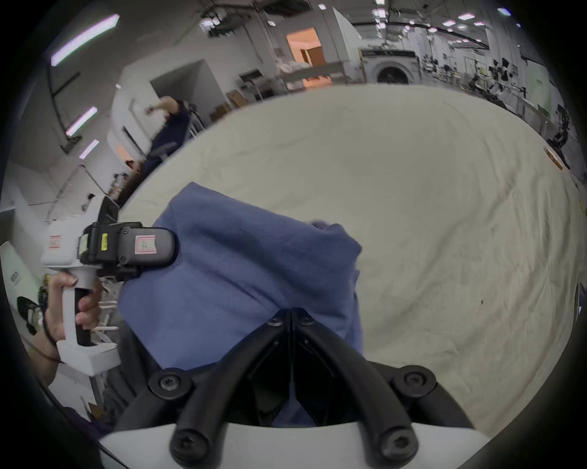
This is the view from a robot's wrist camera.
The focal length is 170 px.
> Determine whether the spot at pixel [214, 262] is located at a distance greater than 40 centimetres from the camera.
Nope
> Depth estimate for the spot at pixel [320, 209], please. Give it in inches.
7 inches
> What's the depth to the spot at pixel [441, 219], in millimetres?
124 millimetres
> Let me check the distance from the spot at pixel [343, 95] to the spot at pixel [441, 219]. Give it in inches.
23 inches
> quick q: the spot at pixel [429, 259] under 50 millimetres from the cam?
Nope
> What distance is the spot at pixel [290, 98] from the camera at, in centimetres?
67 centimetres
